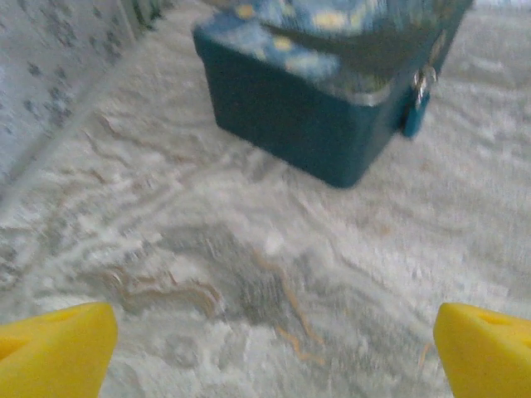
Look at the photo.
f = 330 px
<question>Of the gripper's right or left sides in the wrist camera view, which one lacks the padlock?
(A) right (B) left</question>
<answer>(B)</answer>
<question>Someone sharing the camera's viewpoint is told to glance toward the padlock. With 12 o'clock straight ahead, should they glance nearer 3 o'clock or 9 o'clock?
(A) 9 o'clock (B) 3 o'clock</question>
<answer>(B)</answer>
